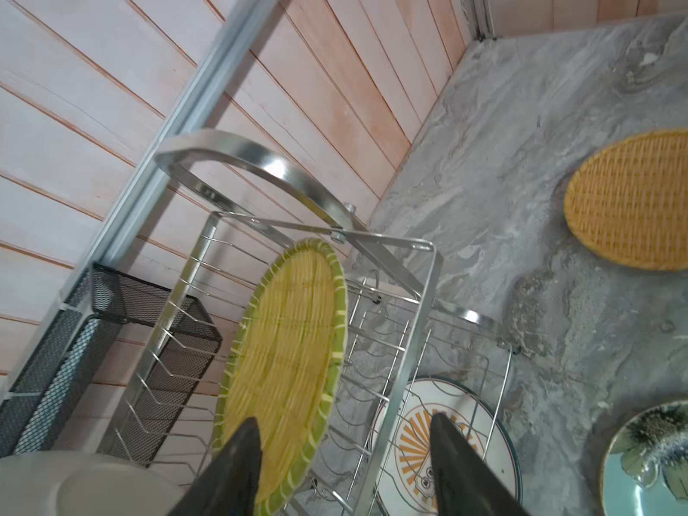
The z-distance from the camera to the surface at [158, 67] is 34.6cm.
The distance from the camera to the surface at [302, 372] is 18.1cm.
As the crow flies, the surface at [158, 67] to the surface at [48, 342] is 32.1cm.
The estimated depth of the surface at [647, 65] from the camera is 42.9cm.
The surface at [48, 342] appears at a camera distance of 32.3cm.
distance from the surface at [647, 65] to the surface at [222, 29] is roughly 60.0cm
